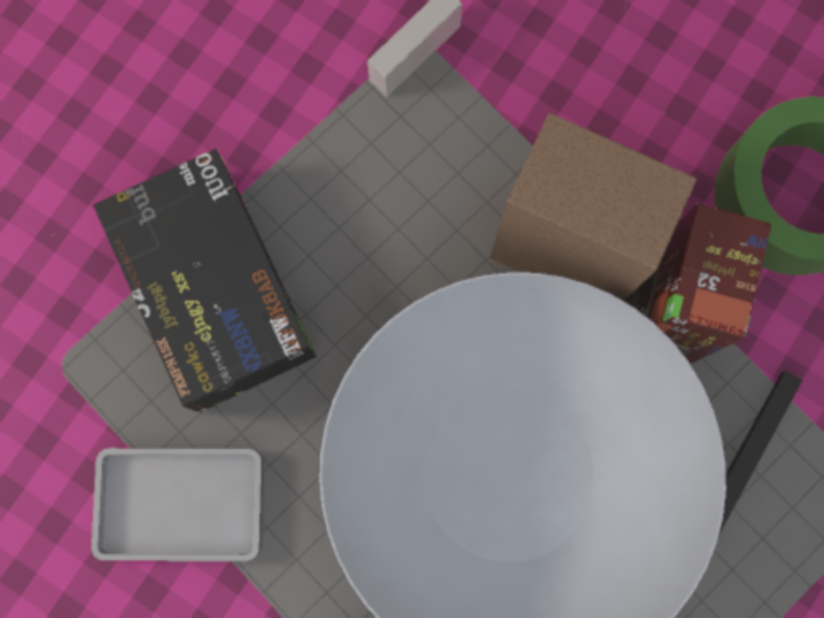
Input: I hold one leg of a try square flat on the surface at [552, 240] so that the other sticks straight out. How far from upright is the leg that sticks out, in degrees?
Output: 90
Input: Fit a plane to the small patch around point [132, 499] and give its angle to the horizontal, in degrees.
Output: 0
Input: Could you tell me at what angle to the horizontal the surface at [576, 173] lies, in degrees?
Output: 0
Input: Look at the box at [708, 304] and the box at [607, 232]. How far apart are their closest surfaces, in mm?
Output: 8
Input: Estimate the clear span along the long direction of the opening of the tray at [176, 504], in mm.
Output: 100
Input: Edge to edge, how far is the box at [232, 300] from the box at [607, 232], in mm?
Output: 136
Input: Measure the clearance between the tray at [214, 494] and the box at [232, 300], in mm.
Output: 25
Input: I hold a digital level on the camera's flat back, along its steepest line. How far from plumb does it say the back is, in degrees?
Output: 80
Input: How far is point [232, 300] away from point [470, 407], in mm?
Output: 173
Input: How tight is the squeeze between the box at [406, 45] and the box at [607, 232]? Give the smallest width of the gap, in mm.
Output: 114
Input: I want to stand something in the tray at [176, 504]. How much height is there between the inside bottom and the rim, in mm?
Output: 13
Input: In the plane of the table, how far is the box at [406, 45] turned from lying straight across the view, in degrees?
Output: 45
